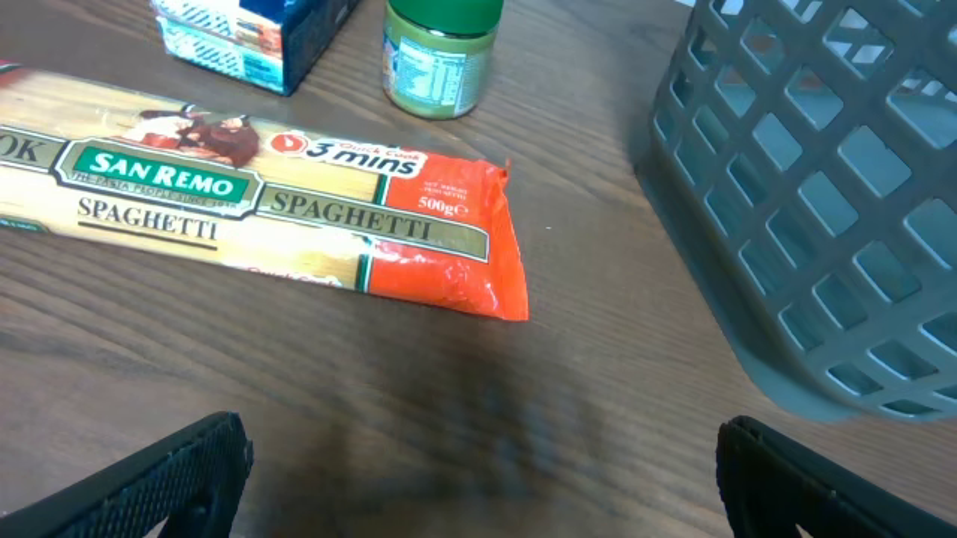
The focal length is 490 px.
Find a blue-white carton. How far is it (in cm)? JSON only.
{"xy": [256, 35], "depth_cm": 26.2}
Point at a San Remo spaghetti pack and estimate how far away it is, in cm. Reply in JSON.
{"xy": [269, 217], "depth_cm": 20.8}
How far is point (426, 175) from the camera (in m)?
0.237
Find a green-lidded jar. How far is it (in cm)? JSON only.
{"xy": [438, 54], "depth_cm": 27.3}
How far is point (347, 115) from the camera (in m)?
0.298
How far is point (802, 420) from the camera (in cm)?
24.7
